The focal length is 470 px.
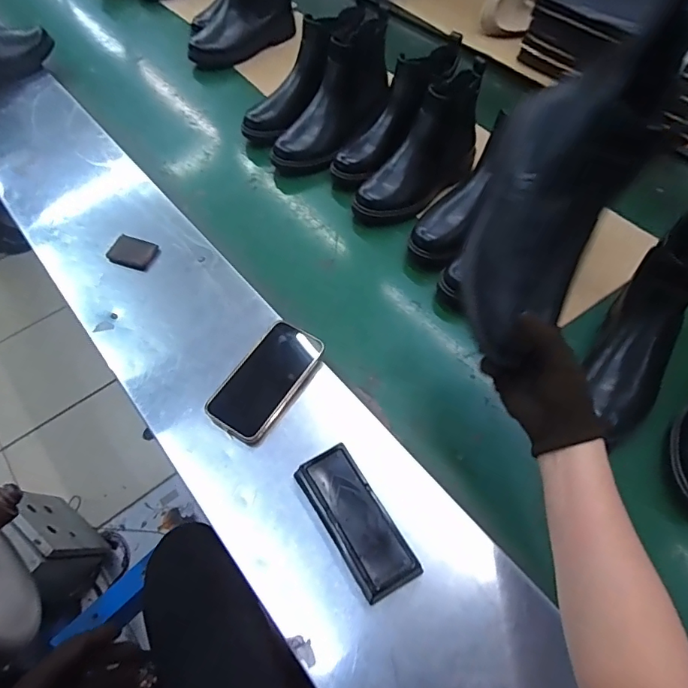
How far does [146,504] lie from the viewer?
1218mm

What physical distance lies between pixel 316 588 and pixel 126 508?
958mm

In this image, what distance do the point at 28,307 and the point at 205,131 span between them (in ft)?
3.510

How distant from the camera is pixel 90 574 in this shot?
3.573 ft

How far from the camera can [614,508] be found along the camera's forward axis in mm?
383

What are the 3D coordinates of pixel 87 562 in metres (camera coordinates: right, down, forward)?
(-0.619, 0.528, 1.053)

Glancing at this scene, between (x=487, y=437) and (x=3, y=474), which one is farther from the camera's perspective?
(x=3, y=474)

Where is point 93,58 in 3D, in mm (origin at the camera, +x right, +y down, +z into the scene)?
(-568, -637, 1075)

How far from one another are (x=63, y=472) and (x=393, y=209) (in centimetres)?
115.5

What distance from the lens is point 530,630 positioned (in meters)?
0.448

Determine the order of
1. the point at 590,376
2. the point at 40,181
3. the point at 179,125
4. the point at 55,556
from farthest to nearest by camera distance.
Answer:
the point at 40,181 > the point at 179,125 > the point at 55,556 > the point at 590,376

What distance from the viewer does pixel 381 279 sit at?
734mm

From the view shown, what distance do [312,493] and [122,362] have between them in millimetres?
326

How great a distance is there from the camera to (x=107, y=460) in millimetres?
1285

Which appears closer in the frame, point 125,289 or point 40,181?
point 125,289

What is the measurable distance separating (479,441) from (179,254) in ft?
1.692

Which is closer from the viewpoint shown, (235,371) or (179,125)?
(235,371)

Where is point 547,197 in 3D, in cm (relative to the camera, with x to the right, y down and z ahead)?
(17.2, -12.2, 42.4)

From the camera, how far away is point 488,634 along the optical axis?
1.445 ft

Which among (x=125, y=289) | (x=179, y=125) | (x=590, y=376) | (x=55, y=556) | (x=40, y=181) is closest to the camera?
(x=590, y=376)

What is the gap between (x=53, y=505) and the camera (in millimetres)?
1037

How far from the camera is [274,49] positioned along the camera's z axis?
3.696 feet

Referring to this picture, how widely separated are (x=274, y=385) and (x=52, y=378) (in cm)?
126.2
